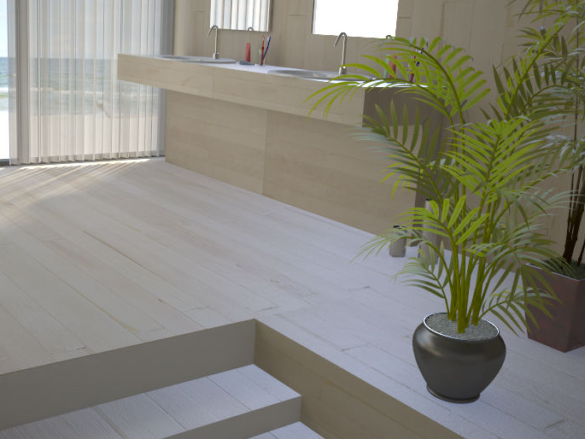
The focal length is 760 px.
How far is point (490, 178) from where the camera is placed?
1.99m

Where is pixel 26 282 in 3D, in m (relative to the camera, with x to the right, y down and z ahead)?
(-1.02, 0.24, 2.86)

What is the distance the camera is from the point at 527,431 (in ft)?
6.73

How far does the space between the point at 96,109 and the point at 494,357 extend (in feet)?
12.5

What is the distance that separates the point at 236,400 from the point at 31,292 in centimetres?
90

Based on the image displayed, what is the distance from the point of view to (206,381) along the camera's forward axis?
2.55m

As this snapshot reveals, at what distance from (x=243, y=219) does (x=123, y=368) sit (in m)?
1.73

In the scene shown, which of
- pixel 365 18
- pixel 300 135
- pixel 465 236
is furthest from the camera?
pixel 300 135

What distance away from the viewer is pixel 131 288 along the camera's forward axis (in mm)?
2877

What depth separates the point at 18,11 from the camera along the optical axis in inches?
186

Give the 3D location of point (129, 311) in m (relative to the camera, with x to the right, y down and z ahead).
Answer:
(-0.58, 0.32, 2.65)

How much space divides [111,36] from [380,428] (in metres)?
3.73

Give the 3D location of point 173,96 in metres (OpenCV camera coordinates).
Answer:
(-0.85, -0.88, 5.33)

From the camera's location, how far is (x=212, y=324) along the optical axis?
2.60 meters

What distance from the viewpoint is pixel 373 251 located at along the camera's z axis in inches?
142

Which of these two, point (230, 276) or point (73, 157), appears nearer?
point (230, 276)

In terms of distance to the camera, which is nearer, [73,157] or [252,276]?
[252,276]

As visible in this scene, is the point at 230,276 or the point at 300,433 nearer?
the point at 300,433

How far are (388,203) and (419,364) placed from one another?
1.72 m

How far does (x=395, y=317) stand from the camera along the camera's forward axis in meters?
2.79

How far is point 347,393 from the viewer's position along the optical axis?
2.33 meters

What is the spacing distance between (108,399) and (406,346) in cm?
98

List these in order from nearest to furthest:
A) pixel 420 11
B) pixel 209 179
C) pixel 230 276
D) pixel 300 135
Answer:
pixel 230 276 < pixel 420 11 < pixel 300 135 < pixel 209 179
